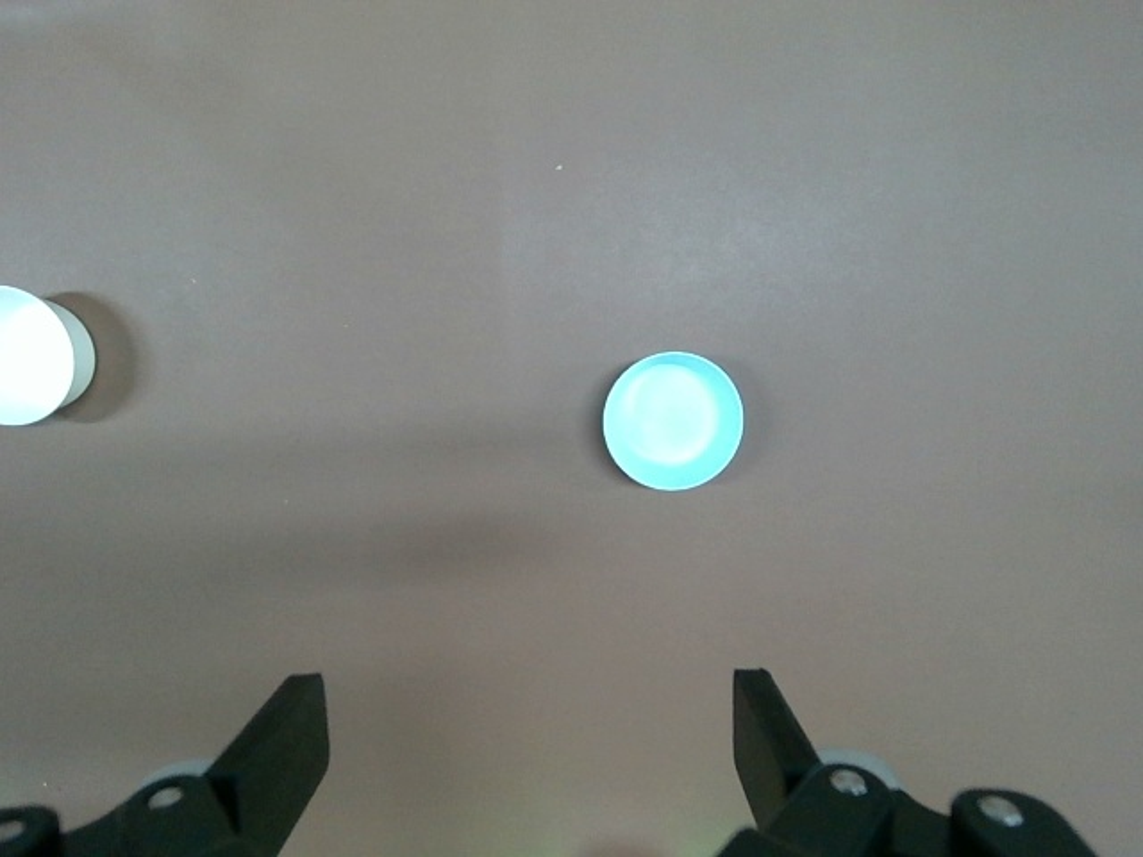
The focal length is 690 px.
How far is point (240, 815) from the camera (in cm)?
11.3
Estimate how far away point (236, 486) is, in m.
0.65
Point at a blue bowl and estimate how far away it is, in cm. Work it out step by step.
Pixel: (672, 411)
Edges: (604, 421), (742, 421)
Size in pixels = 742 - 604 = 138 px
Real size ~ 12.0 cm
Depth = focal length * real size / size in pixels = 690 * 12.0 / 138 = 60.0 cm
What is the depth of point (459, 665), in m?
0.68
